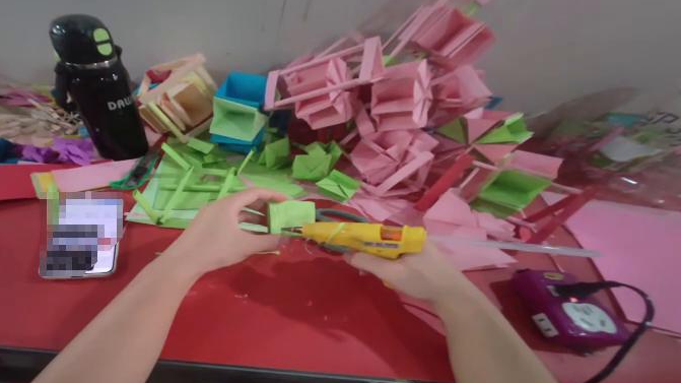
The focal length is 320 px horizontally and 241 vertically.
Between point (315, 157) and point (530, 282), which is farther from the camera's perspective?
point (315, 157)

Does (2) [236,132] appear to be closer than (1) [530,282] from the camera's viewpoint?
No

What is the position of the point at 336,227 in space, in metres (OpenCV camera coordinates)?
(-0.004, 0.044, 0.311)

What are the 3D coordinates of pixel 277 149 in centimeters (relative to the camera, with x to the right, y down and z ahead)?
(-9.9, -9.0, 52.4)

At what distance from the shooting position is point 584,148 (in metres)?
0.780

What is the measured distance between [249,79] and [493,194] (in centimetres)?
40.2

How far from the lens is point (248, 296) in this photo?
1.020 ft

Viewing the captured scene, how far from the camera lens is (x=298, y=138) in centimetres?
62.7

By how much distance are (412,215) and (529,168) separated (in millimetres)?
143

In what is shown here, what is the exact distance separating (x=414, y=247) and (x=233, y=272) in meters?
0.185

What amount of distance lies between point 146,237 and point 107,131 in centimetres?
23.2

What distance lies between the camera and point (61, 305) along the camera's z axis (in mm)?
239

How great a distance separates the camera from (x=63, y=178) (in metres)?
0.377

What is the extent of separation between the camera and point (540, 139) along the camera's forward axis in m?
0.842

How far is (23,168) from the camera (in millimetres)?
360

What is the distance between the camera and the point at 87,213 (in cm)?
34.0

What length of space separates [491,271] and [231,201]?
347 millimetres

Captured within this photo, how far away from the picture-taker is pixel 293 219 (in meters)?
0.345

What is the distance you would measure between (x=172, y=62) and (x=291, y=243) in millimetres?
441

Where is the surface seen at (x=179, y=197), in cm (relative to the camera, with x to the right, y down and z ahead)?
(-21.8, 0.6, 40.8)
